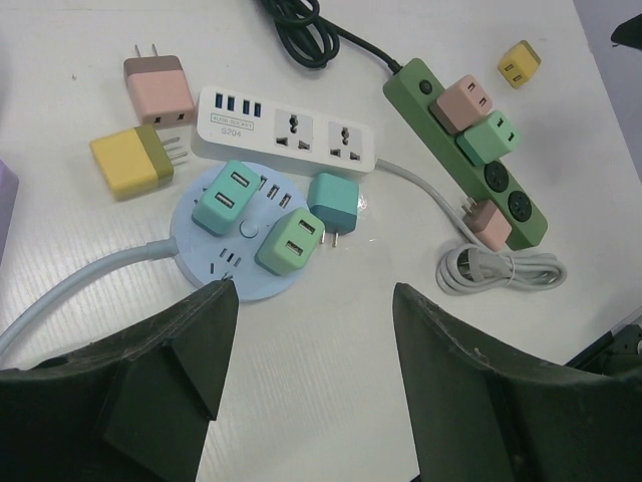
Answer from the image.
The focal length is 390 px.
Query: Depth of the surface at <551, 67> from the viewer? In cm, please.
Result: 56.4
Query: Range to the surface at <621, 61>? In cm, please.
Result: 62.3
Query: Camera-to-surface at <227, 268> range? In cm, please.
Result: 28.5
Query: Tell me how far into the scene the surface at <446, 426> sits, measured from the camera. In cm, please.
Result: 8.0
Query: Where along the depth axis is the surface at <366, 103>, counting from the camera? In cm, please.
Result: 40.5
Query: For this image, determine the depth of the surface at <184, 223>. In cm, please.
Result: 27.7
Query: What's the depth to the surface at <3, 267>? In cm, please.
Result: 25.1
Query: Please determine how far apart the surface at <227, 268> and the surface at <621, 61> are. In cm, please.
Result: 71.4
